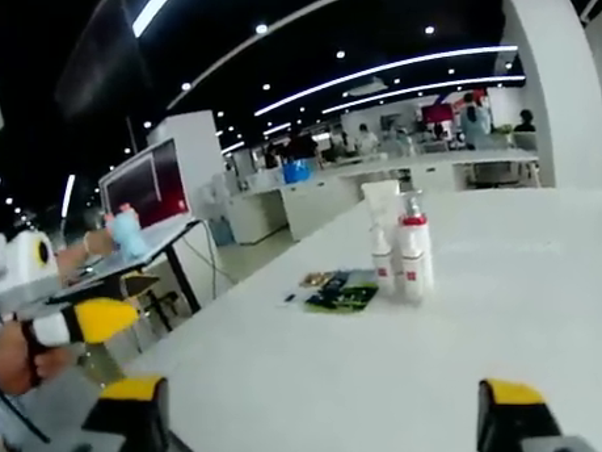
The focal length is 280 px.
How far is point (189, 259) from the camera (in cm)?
193.0
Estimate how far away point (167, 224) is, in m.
0.634
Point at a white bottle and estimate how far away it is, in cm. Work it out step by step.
Position in the image: (383, 255)
Opposite edges: (378, 226), (388, 296)
Size in pixels = √((388 − 378)² + (296 − 226)²) = 71 px
Actual size ≈ 11.4 cm
Distance = focal length × actual size ÷ size in pixels = 280 × 11.4 ÷ 71 = 45.0 cm
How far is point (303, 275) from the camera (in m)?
0.626
